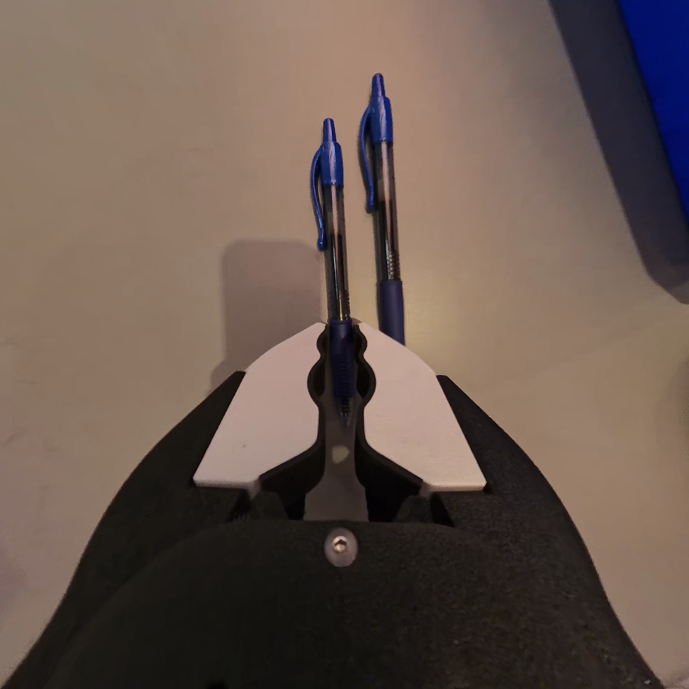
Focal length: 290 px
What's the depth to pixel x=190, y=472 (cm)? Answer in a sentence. I'd estimate 6 centimeters.
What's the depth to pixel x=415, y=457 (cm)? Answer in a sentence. I'd estimate 7 centimeters.
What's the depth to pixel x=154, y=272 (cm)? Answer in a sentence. I'd estimate 14 centimeters.
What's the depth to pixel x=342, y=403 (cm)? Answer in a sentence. I'd estimate 14 centimeters.
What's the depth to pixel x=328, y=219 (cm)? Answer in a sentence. I'd estimate 13 centimeters.
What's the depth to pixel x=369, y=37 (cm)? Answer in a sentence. I'd estimate 13 centimeters.
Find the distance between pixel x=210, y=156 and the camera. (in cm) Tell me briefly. 14 centimeters or so.
